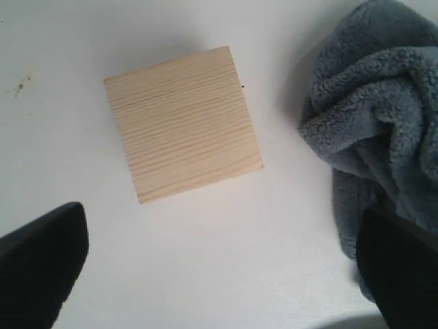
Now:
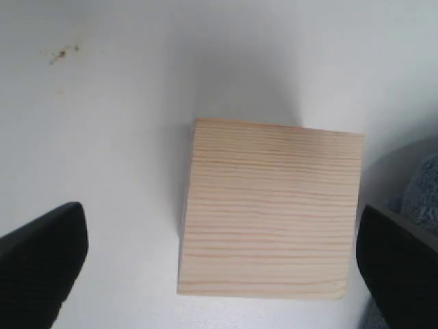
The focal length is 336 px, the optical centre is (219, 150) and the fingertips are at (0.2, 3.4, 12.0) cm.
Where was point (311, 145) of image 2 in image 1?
[193, 67]
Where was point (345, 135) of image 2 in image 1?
[214, 50]
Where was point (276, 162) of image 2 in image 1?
[172, 88]
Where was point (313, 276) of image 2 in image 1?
[231, 158]
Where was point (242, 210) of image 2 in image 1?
[161, 131]
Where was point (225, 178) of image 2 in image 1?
[140, 113]
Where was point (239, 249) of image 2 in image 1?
[170, 159]
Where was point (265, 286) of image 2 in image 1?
[199, 177]
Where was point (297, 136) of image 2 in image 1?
[180, 64]
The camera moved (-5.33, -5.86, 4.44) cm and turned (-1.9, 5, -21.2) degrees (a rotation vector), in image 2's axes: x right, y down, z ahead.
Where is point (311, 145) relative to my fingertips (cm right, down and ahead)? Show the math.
In image 1: (193, 67)
Lens distortion: small
Corrected for the turn = (193, 67) rotated by (1.9, -5, 21.2) degrees = (198, 45)
Shift in x = 198 - 311 = -113 px
Pixels from centre = 198 - 219 = -21 px
Depth = (focal length * move right - pixels from centre * move ahead) / shift = (336 * (-5.33) - (-21) * 4.44) / (-113) = (-1790.88 - (-93.24)) / (-113) = -1697.64 / (-113) = 15.0 cm
Right of the camera = (x - centre x) * depth / focal length = (311 - 219) * 15.0 / 336 = 4.1 cm
Down from the camera = (y - centre y) * depth / focal length = (145 - 150) * 15.0 / 336 = -0.2 cm
Offset = (right, down, depth) - fingertips = (4.1, -0.2, 15.0) - (0.2, 3.4, 12.0) = (3.9, -3.6, 3.0) cm
Between the fingers? no
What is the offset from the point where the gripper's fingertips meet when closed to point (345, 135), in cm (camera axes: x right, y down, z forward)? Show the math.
In image 1: (214, 50)
Lens distortion: small
Corrected for the turn = (214, 50) rotated by (1.9, -5, 21.2) degrees = (224, 38)
Shift in x = 224 - 345 = -121 px
Pixels from centre = 224 - 219 = 5 px
Depth = (focal length * move right - pixels from centre * move ahead) / shift = (336 * (-5.33) - 5 * 4.44) / (-121) = (-1790.88 - 22.2) / (-121) = -1813.08 / (-121) = 15.0 cm
Right of the camera = (x - centre x) * depth / focal length = (345 - 219) * 15.0 / 336 = 5.6 cm
Down from the camera = (y - centre y) * depth / focal length = (135 - 150) * 15.0 / 336 = -0.7 cm
Offset = (right, down, depth) - fingertips = (5.6, -0.7, 15.0) - (0.2, 3.4, 12.0) = (5.4, -4.1, 3.0) cm
Between the fingers? no
